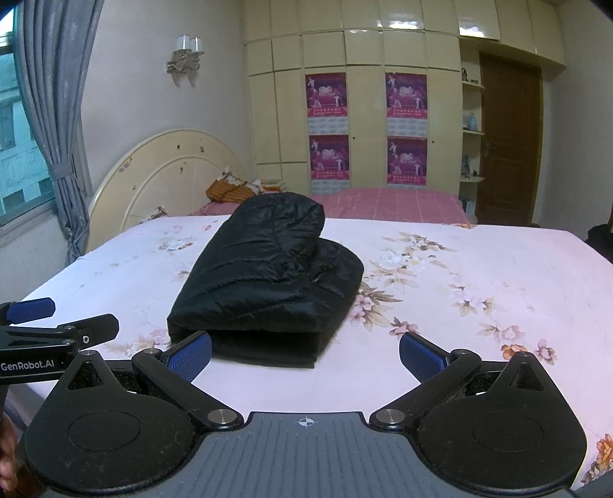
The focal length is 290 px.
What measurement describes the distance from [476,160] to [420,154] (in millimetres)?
888

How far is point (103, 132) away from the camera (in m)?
1.109

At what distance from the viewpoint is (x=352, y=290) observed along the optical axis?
493mm

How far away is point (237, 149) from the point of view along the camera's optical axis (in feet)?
8.153

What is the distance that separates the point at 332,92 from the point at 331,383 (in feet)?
8.883

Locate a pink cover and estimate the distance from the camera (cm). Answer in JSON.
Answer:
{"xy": [391, 205], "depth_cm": 185.4}

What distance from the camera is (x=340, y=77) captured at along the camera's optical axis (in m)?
2.261

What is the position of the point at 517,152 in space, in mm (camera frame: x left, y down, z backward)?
(-2471, -1347, -2500)

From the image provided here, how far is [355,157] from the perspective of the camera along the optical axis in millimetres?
2620

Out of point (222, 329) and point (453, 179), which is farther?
point (453, 179)

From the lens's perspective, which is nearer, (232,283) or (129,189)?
(232,283)

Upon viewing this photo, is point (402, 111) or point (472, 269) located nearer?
point (472, 269)

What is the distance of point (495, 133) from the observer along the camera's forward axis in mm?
2485

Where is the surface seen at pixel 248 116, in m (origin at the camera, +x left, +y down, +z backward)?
(0.607, -1.525, -2.569)

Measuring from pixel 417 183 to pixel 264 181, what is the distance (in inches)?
61.22

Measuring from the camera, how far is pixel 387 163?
2.571 meters

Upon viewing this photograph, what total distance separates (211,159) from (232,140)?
0.470 m

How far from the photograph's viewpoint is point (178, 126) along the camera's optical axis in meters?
1.685
